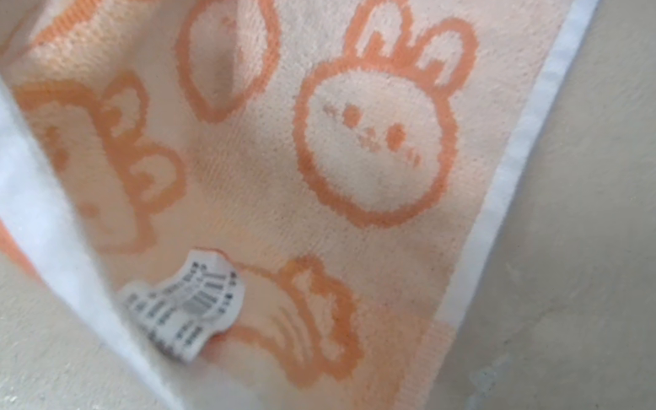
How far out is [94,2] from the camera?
0.157 metres

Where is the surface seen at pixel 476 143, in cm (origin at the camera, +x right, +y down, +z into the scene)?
(4.1, -1.7, 16.8)

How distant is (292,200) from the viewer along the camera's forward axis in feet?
0.545

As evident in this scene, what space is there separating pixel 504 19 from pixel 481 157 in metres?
0.039

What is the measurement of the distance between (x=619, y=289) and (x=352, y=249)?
0.233ft

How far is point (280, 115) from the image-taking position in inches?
6.59

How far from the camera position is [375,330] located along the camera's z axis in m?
0.161

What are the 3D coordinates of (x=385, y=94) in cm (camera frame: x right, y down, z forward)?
(1.6, -3.0, 16.8)

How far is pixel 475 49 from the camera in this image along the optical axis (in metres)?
0.170

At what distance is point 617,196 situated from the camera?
0.549ft

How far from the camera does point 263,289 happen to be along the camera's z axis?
154 mm

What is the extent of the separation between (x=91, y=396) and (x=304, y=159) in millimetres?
90

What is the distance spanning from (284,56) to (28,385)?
0.120 m

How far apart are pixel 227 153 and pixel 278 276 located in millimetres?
37

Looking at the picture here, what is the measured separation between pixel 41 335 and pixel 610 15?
0.621 feet

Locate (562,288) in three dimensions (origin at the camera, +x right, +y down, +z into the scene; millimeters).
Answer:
(62, 21, 165)

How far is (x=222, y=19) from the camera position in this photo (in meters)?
0.172

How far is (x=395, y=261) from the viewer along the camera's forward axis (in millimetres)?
164
